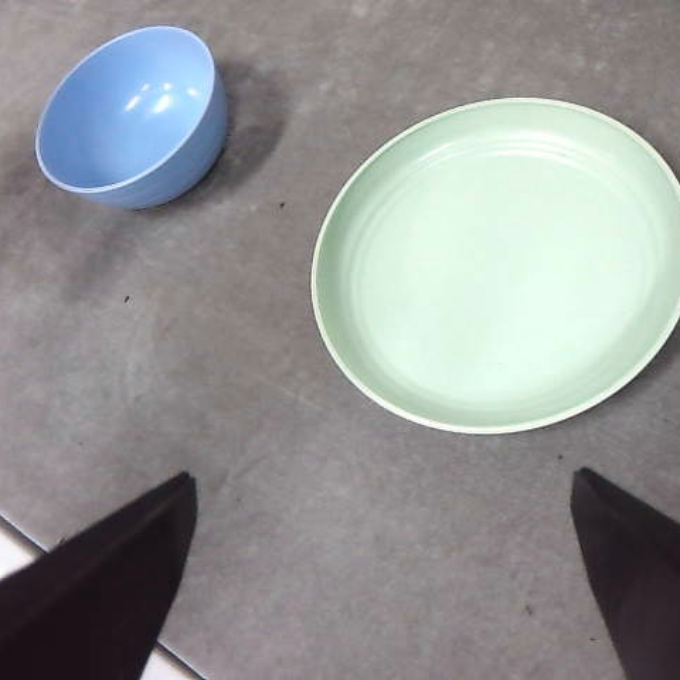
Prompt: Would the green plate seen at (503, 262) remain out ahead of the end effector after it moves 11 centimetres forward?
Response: yes

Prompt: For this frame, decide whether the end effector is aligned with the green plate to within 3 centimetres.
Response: no

